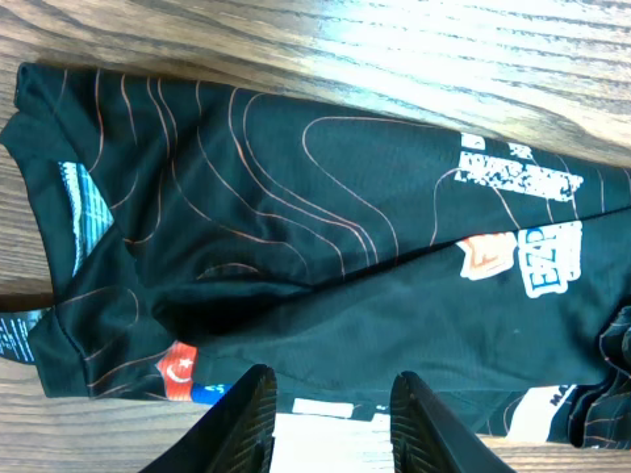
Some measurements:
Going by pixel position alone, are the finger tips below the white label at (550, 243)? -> Yes.
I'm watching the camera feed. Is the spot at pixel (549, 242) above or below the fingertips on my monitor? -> Above.
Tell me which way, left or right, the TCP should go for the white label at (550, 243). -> Right.
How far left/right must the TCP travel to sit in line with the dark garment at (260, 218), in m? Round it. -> Left by 0.03 m.
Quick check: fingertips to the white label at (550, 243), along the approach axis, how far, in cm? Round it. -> 9 cm.
